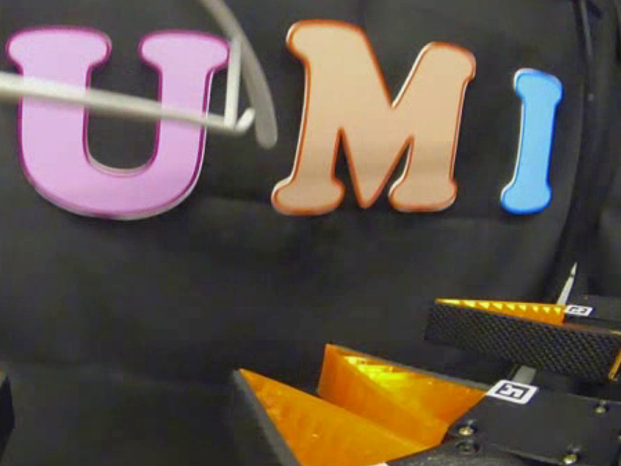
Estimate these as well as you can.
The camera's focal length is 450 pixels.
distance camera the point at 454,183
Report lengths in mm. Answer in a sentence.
Measured from the camera, the point at 454,183 is 656 mm away.

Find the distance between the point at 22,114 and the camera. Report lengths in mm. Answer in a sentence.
In this image, the depth of the point at 22,114 is roughly 454 mm.

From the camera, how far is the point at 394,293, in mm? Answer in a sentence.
In camera coordinates, the point at 394,293 has a depth of 679 mm.

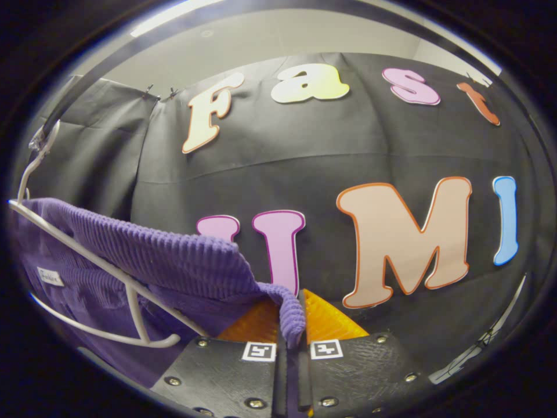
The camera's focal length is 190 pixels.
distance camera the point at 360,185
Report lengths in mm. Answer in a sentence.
Measured from the camera, the point at 360,185 is 334 mm away.

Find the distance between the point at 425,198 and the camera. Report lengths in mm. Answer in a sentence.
In this image, the depth of the point at 425,198 is roughly 309 mm.

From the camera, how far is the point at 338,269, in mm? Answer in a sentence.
In camera coordinates, the point at 338,269 has a depth of 353 mm.

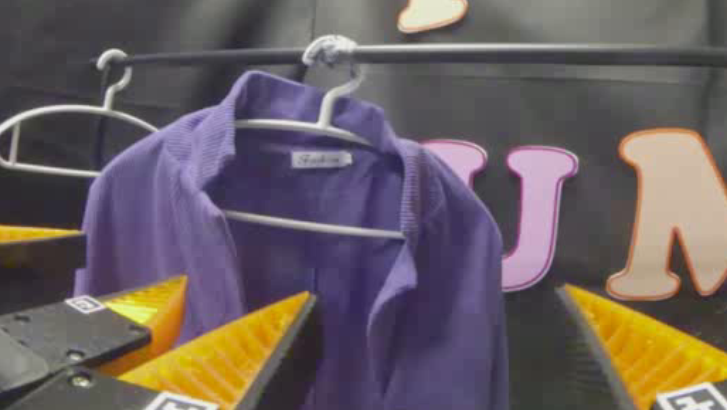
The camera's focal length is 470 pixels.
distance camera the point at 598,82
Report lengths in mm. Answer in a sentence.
Measured from the camera, the point at 598,82 is 625 mm away.

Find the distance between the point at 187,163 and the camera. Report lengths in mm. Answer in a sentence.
In this image, the depth of the point at 187,163 is roughly 305 mm.

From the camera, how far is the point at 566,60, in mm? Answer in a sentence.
In camera coordinates, the point at 566,60 has a depth of 309 mm.

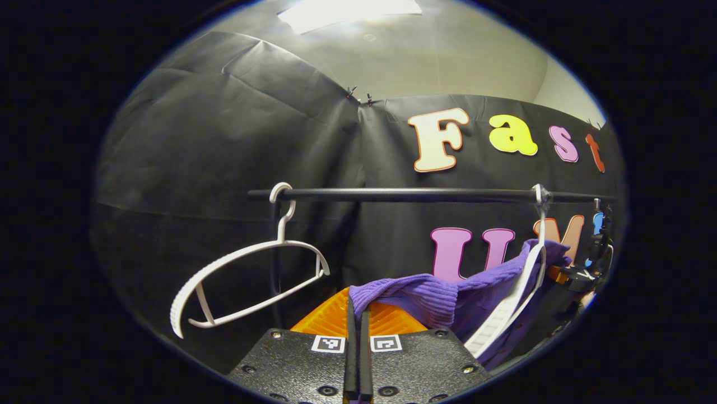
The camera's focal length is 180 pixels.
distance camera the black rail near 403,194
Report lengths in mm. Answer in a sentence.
Measured from the camera, the black rail near 403,194 is 186 mm away.

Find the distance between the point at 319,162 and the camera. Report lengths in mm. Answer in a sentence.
In this image, the depth of the point at 319,162 is roughly 556 mm.

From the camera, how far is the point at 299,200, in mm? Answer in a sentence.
In camera coordinates, the point at 299,200 has a depth of 223 mm.

